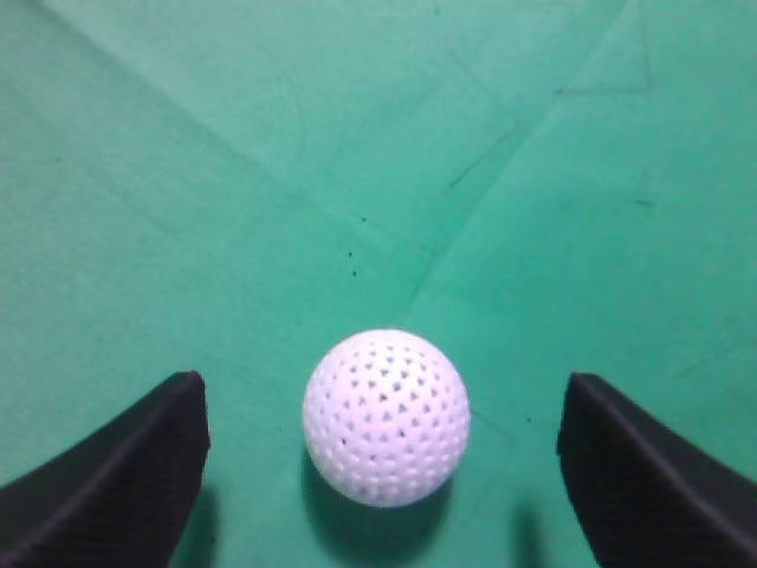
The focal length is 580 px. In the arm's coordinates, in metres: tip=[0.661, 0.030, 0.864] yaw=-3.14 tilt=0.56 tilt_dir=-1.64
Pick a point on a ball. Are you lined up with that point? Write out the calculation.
Ball: pixel (388, 417)
Spot straight below the gripper: (388, 417)
Offset right in the image ≈ 0.000 m
Offset up in the image ≈ 0.000 m
Image right, in the arm's axes = (cos(yaw), sin(yaw)) = (cos(-3.14), sin(-3.14)) = (-1.000, -0.002)
Image up, in the arm's axes = (-sin(yaw), cos(yaw)) = (0.002, -1.000)
Move = offset right * image right + offset up * image up = 0.000 * (-1.000, -0.002) + 0.000 * (0.002, -1.000) = (0.000, 0.000) m
New position = tip + move = (0.661, 0.030) + (0.000, 0.000) = (0.661, 0.030) m
Length of the move = sqrt(0.000^2 + 0.000^2) = 0.000 m
Lined up (within 0.02 m)? 0.000 < 0.02, so yes
